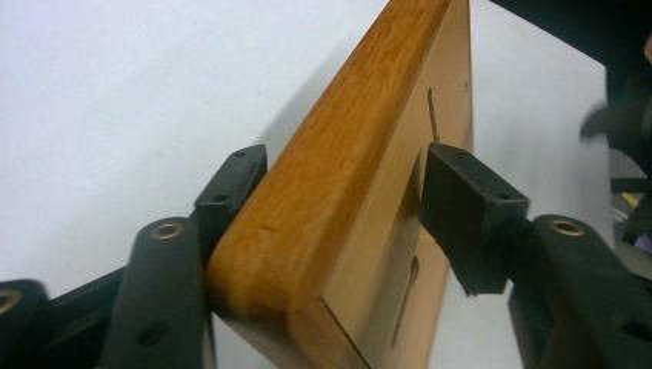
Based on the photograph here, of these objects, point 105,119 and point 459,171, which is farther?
point 105,119

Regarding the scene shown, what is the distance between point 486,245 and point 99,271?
0.15 metres

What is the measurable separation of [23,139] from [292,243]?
0.578ft

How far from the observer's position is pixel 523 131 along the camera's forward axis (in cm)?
26.8

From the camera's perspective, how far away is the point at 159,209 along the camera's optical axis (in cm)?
16.1

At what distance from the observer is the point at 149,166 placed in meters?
0.17

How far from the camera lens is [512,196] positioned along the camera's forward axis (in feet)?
0.25

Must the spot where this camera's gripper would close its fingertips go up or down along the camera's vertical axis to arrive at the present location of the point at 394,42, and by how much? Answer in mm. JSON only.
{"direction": "up", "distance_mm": 39}

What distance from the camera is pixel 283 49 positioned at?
246mm

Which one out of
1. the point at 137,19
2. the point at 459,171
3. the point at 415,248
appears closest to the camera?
the point at 459,171

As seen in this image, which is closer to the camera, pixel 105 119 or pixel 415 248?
pixel 415 248

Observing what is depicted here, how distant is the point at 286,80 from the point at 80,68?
12.2cm

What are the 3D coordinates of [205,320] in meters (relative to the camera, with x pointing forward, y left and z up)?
(0.053, 0.019, -0.022)

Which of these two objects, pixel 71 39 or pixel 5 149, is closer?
pixel 5 149

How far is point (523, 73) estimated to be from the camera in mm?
317

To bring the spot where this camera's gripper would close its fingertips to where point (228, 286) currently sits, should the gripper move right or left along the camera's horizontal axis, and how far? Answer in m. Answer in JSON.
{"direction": "left", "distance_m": 0.023}

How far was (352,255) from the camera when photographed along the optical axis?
0.07 m

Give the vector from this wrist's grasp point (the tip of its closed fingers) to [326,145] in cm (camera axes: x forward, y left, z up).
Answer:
(-2.9, 0.5, 0.5)

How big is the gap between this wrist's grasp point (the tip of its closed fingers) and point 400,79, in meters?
0.03

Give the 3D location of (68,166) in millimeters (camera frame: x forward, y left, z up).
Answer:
(161, 125, 9)

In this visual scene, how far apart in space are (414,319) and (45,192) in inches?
6.66

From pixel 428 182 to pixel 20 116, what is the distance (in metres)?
0.20

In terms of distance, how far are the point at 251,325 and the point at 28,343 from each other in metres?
0.04

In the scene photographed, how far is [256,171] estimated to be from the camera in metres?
0.09

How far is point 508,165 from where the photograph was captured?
0.24 m

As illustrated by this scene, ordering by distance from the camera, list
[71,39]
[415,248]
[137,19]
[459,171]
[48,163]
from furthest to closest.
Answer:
[137,19] → [71,39] → [48,163] → [415,248] → [459,171]

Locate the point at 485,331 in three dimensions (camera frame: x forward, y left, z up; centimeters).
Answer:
(17.1, -8.2, -7.6)
